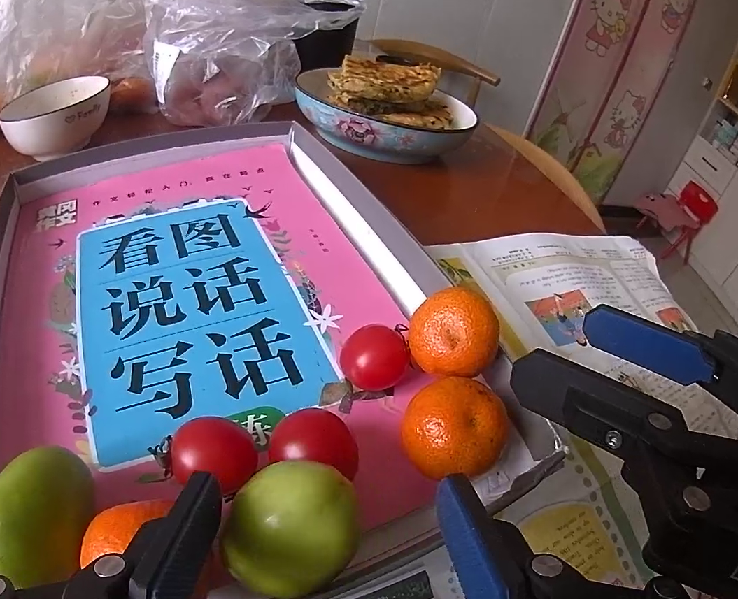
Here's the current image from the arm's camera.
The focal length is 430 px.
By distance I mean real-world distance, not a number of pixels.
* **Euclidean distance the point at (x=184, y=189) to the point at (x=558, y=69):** 1652 mm.
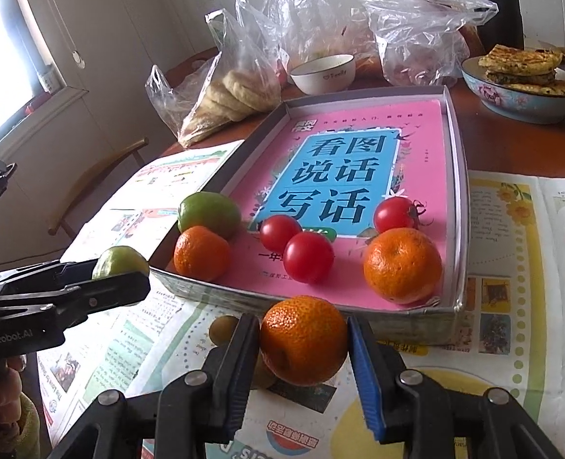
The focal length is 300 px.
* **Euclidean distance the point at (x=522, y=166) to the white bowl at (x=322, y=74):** 323 mm.
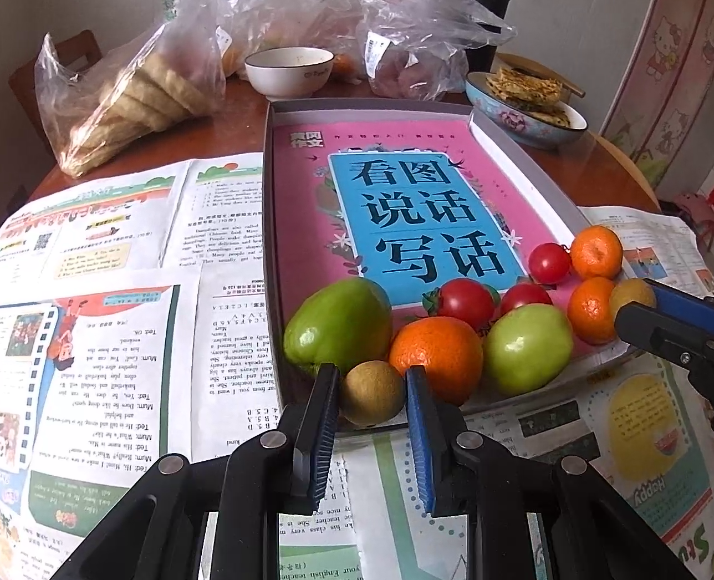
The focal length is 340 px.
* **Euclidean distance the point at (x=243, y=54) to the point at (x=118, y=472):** 493 mm.
